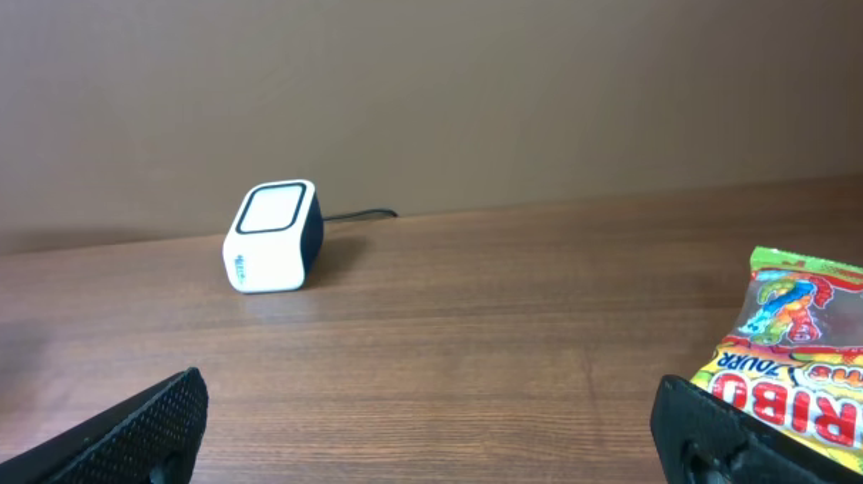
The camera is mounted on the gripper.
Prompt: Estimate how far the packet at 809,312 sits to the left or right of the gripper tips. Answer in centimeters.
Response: 24.0 centimeters to the right

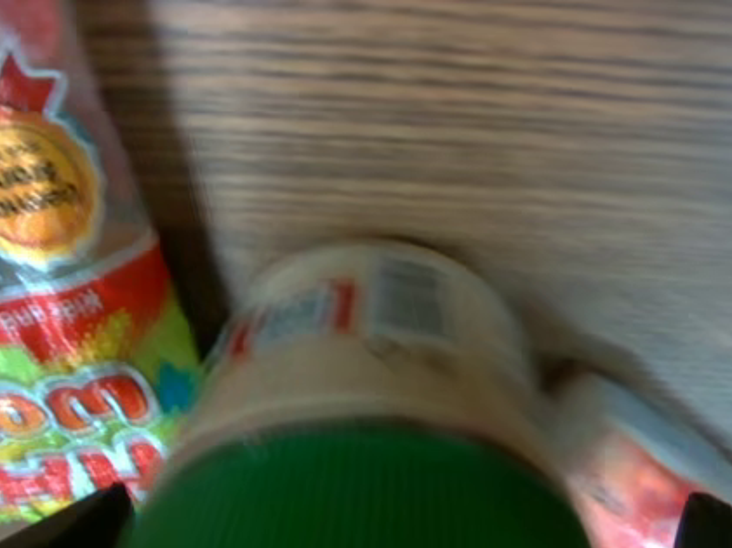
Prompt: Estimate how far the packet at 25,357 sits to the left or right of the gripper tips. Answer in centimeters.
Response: 6.8 centimeters to the left

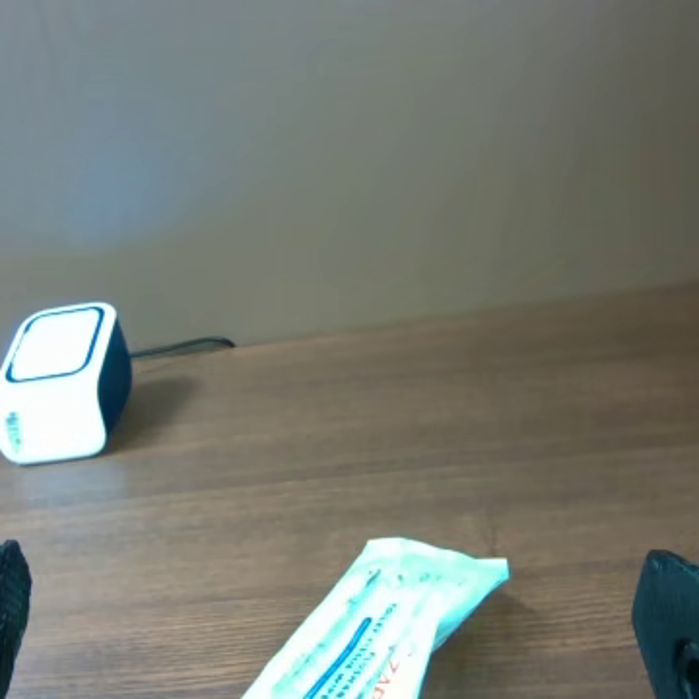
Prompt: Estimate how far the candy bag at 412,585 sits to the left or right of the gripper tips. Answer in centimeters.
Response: 3.6 centimeters to the right

